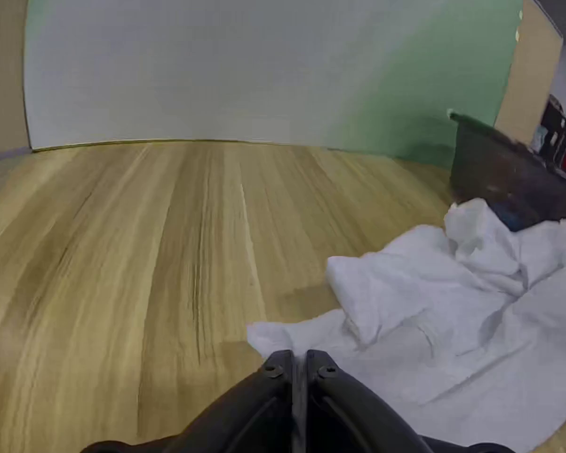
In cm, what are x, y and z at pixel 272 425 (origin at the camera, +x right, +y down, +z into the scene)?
(-0.4, 6.0, 6.7)

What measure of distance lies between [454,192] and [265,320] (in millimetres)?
463

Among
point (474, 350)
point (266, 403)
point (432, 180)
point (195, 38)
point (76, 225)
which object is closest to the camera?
point (266, 403)

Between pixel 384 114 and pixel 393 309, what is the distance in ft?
1.594

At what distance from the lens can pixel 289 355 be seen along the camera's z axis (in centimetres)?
9.7

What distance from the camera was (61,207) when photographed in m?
0.261

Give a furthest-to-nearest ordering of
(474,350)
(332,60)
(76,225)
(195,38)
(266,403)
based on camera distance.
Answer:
1. (332,60)
2. (195,38)
3. (76,225)
4. (474,350)
5. (266,403)

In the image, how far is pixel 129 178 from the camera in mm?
338

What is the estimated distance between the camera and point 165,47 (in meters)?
0.371

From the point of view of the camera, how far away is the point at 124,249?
0.741 ft

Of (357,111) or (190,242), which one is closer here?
(190,242)

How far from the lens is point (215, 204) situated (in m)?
0.309

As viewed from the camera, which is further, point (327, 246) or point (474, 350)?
point (327, 246)

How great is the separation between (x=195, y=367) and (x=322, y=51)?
52.0 centimetres

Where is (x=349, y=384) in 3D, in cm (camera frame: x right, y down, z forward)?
(2.1, 5.0, 7.3)

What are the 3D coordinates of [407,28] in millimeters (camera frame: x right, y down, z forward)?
(249, -416, 420)

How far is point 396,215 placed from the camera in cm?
35.2

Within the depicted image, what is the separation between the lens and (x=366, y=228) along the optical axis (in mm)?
313

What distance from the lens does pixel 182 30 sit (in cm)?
36.1

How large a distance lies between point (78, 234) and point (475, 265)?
0.415 metres

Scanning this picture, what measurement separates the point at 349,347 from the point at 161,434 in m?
0.127

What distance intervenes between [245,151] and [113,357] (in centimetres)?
39.3

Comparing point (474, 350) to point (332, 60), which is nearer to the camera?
point (474, 350)
